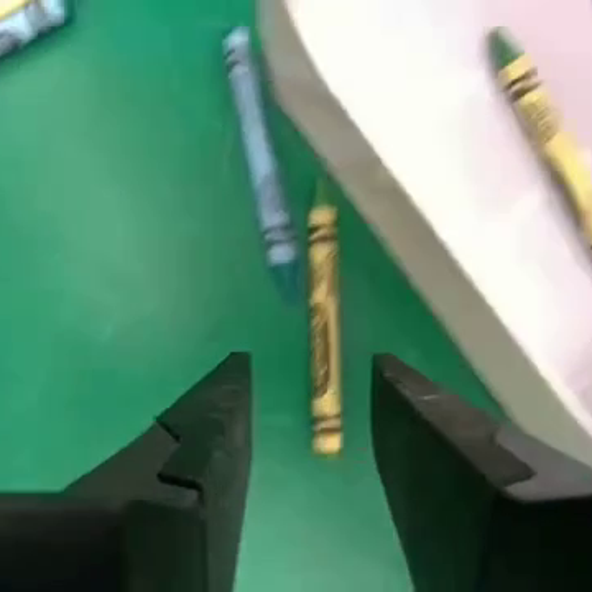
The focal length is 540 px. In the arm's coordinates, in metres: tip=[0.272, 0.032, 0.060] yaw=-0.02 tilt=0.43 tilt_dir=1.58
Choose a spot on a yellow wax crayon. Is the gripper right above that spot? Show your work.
Yellow wax crayon: pixel (323, 326)
Spot straight below the gripper: (307, 363)
Error right in the picture ≈ 0.005 m
Error up in the picture ≈ 0.012 m
Picture right, in the arm's axes = (cos(yaw), sin(yaw)) = (cos(-0.02), sin(-0.02)) = (1.000, -0.020)
Picture up, in the arm's axes = (-sin(yaw), cos(yaw)) = (0.020, 1.000)
Move = error right × picture right + error up × picture up = 0.005 × (1.000, -0.020) + 0.012 × (0.020, 1.000) = (0.005, 0.012) m
Goal = tip + move = (0.272, 0.032) + (0.005, 0.012) = (0.277, 0.044) m
Length of the move = √(0.005² + 0.012²) = 0.013 m
Lined up (within 0.02 m)? 0.013 < 0.02, so yes
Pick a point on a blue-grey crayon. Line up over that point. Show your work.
Blue-grey crayon: pixel (260, 163)
Spot straight below the gripper: (307, 363)
Error right in the picture ≈ -0.015 m
Error up in the picture ≈ 0.064 m
Picture right, in the arm's axes = (cos(yaw), sin(yaw)) = (cos(-0.02), sin(-0.02)) = (1.000, -0.020)
Picture up, in the arm's axes = (-sin(yaw), cos(yaw)) = (0.020, 1.000)
Move = error right × picture right + error up × picture up = -0.015 × (1.000, -0.020) + 0.064 × (0.020, 1.000) = (-0.014, 0.064) m
Goal = tip + move = (0.272, 0.032) + (-0.014, 0.064) = (0.258, 0.096) m
Length of the move = √((-0.014)² + 0.064²) = 0.066 m
Already lined up (within 0.02 m)? 0.066 ≥ 0.02, so no
